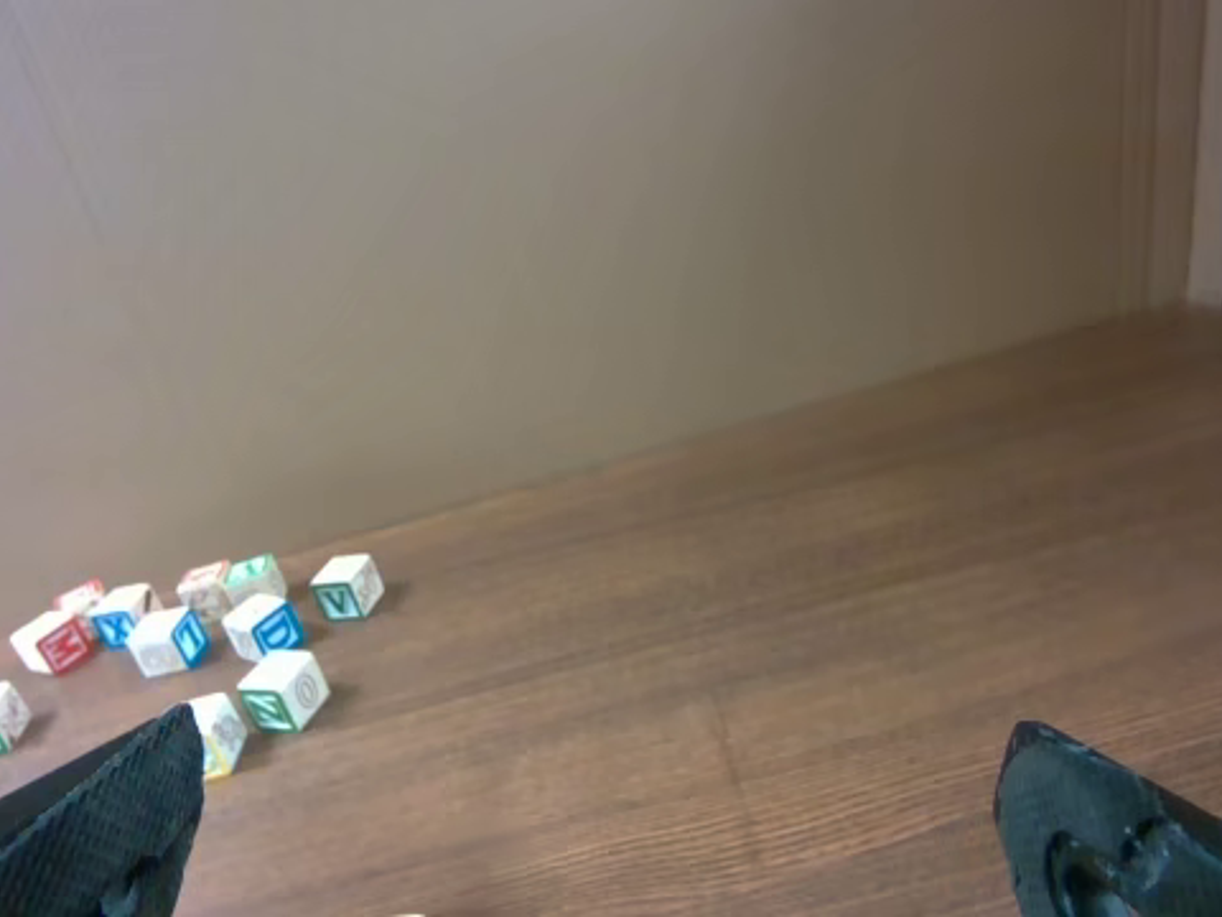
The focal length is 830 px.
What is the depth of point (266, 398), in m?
0.596
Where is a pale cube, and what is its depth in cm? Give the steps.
Location: (344, 587)
Endpoints: (317, 603), (378, 572)
Size in the image = √((378 - 317)² + (603 - 572)²) = 68 px
True size ≈ 4.2 cm
Depth = focal length · true size / size in the image = 830 · 4.2 / 68 = 51.3 cm
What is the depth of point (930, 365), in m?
0.654
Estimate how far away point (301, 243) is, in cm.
56.0
